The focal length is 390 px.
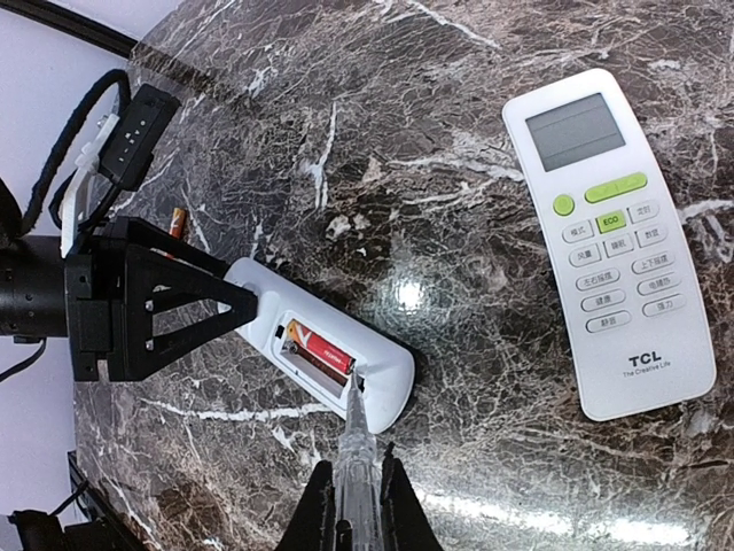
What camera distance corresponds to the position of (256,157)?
0.877 feet

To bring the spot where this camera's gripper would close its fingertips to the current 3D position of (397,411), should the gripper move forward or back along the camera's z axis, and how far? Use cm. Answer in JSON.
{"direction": "forward", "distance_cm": 7.7}

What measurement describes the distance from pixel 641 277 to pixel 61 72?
0.781 meters

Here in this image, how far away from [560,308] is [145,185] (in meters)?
0.403

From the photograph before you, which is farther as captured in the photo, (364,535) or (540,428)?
(540,428)

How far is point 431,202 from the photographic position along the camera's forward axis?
0.187 meters

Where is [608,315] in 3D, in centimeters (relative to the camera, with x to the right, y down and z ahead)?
(9.1, 1.4, 12.1)

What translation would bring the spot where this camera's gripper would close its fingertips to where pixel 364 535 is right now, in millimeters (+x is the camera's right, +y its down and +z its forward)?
(1, -5, -33)

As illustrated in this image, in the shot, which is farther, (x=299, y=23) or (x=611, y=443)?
(x=299, y=23)

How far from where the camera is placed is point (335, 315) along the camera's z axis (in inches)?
7.65

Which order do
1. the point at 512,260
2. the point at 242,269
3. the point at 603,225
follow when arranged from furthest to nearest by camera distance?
the point at 242,269, the point at 512,260, the point at 603,225

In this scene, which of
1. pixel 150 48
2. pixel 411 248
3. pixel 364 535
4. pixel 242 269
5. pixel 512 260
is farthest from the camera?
pixel 150 48

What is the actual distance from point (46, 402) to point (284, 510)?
1.684 ft

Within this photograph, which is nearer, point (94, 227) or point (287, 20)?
point (94, 227)

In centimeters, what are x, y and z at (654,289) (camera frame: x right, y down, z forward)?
(10.7, 0.5, 11.3)

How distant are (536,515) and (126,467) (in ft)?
1.337

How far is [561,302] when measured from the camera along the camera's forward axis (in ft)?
0.482

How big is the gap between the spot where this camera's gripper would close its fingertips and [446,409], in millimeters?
86

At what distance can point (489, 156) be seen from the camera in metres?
0.172

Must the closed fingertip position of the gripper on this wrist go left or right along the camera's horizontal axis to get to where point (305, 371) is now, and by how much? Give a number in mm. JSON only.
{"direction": "left", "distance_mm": 26}

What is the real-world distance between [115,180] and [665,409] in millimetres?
263

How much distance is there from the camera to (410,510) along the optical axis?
65mm

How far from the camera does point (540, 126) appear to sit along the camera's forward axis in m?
0.144

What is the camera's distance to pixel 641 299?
0.380 feet

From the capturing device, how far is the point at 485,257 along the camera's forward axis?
6.63 inches

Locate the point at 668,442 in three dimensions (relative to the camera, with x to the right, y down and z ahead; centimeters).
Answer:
(12.4, 6.6, 11.2)

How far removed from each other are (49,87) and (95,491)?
2.078 feet
